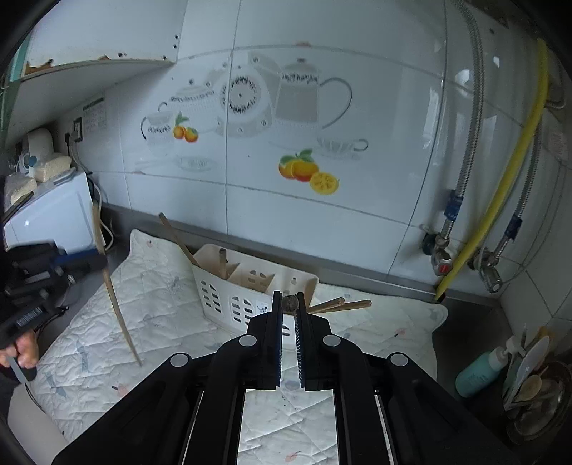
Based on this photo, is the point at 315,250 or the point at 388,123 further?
the point at 315,250

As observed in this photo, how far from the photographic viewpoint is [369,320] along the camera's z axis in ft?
1.339

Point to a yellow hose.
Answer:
(500, 193)

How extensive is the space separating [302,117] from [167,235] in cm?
39.7

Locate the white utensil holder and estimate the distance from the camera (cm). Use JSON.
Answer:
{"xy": [246, 296], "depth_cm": 30.2}

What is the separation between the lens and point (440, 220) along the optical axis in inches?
11.97

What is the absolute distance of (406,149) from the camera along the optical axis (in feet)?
0.883

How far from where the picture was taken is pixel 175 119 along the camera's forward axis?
0.339 meters

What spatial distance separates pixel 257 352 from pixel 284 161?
1.028ft

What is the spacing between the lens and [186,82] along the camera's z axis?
0.961 ft

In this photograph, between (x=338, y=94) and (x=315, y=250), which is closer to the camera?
(x=338, y=94)

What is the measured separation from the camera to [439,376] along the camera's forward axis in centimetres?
30.4

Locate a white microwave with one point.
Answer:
[53,215]

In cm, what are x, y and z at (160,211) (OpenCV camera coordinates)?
(-30.9, -7.9, 47.7)

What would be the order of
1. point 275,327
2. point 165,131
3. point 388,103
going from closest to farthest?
point 275,327 < point 388,103 < point 165,131

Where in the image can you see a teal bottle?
(479, 372)

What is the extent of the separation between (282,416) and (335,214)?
0.340 m

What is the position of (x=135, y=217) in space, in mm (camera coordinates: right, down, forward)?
(-411, -70, 499)

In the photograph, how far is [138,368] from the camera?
0.275 metres

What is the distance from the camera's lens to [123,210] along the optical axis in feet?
1.679

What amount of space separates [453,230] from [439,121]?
18.7 centimetres

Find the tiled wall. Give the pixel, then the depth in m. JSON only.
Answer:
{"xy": [321, 200], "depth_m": 0.355}
